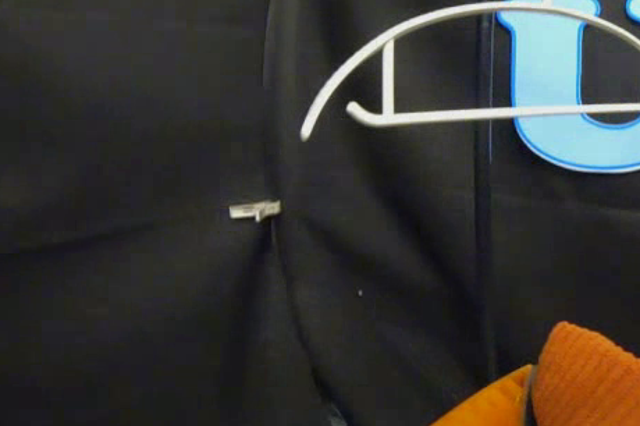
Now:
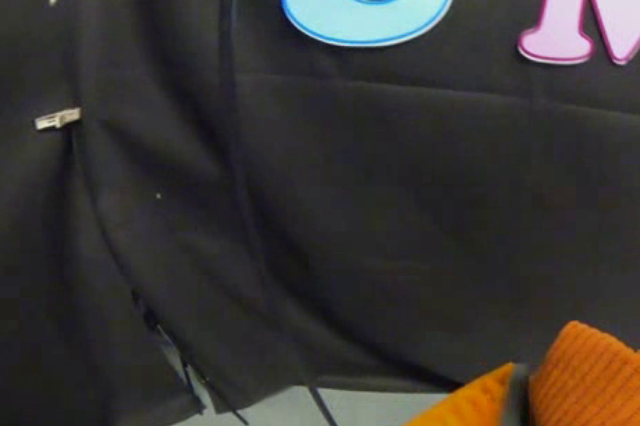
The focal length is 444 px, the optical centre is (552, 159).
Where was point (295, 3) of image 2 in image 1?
[530, 126]
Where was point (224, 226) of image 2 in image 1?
[427, 330]
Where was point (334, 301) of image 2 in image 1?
hidden
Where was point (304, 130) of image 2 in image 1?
[535, 249]
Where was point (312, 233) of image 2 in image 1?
[530, 347]
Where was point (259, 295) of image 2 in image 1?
[453, 396]
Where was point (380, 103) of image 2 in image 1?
[623, 228]
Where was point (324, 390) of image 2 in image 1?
out of view
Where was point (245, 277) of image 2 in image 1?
[441, 379]
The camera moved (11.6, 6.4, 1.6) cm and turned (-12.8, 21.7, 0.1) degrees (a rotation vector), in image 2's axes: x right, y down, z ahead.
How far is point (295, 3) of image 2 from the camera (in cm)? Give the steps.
Same point in image 1: (530, 126)
Lens distortion: too large to triangulate
Depth by eye ≈ 56.5 cm
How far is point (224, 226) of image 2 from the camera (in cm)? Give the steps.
Same point in image 1: (427, 330)
Lens distortion: too large to triangulate
Depth by eye ≈ 72.7 cm
